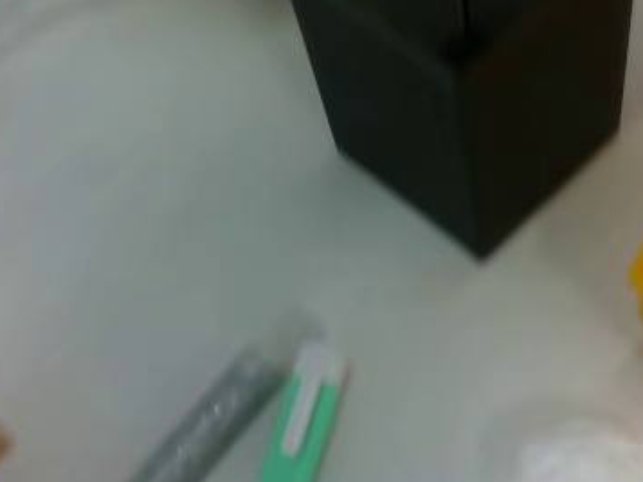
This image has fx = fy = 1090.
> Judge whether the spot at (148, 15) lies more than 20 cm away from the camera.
Yes
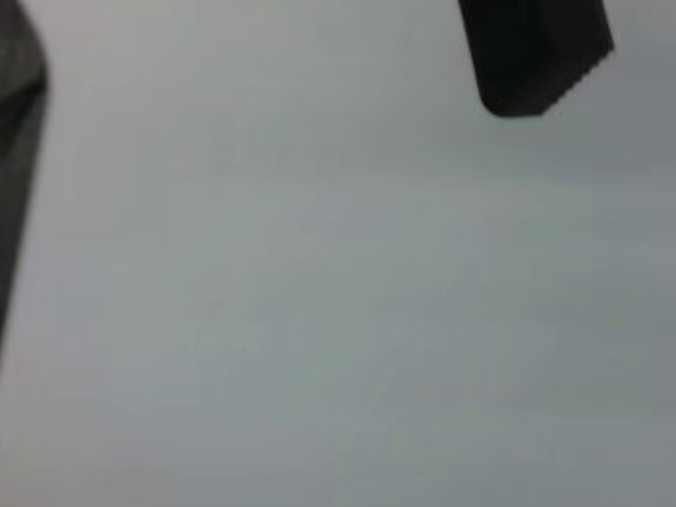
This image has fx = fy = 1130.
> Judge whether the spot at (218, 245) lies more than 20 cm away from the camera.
Yes
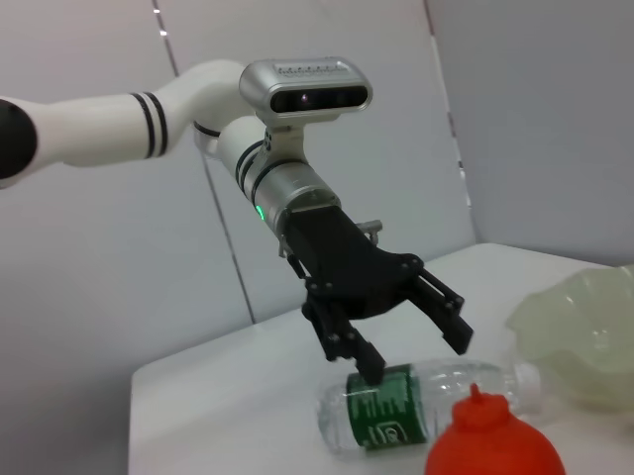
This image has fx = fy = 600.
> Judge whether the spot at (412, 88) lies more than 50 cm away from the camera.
Yes
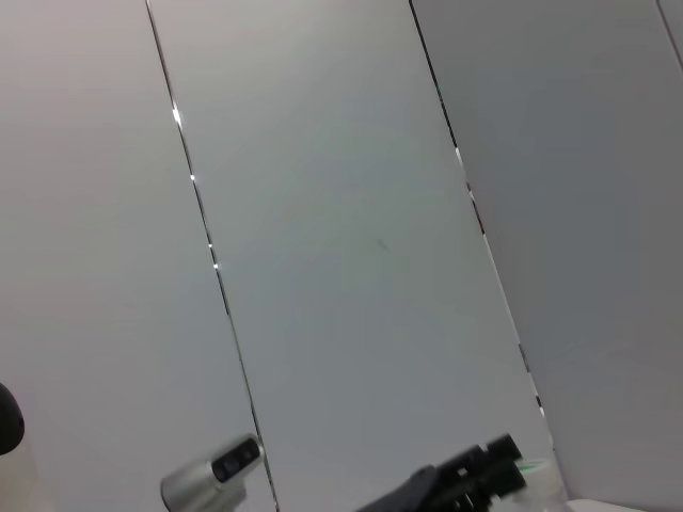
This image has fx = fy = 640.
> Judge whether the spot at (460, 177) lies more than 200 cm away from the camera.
No
